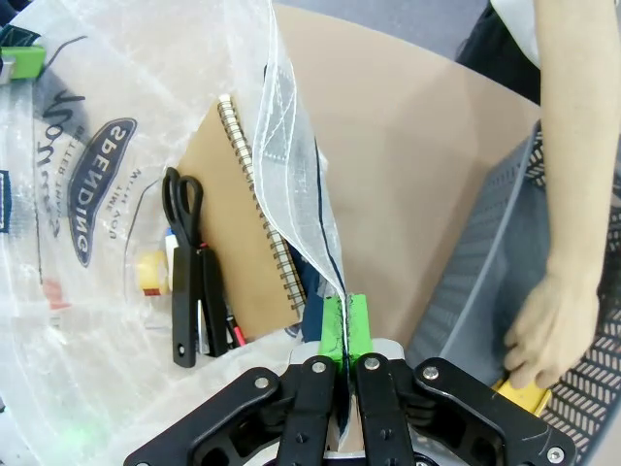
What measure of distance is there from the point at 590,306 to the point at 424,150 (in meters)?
0.250

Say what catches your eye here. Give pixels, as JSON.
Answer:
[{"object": "tape roll", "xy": [150, 273]}]

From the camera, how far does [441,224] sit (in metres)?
0.375

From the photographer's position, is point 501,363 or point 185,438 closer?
point 185,438

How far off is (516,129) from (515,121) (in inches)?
0.45

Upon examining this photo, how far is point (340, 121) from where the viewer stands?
401 millimetres

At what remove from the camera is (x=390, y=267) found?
0.372m

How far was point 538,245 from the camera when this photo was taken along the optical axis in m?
0.356

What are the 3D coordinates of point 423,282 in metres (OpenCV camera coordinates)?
(0.116, 0.045, 0.367)

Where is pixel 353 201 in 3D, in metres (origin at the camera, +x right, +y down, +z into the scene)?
(0.042, -0.043, 0.384)

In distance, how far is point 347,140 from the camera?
1.302ft

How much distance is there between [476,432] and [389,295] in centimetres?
29.1

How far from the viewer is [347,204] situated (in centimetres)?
38.4

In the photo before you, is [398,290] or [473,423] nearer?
[473,423]

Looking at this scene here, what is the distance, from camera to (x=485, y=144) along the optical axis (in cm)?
38.7

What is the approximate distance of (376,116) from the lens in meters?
0.401

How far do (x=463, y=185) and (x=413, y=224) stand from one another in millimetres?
78

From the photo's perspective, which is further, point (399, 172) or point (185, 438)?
point (399, 172)
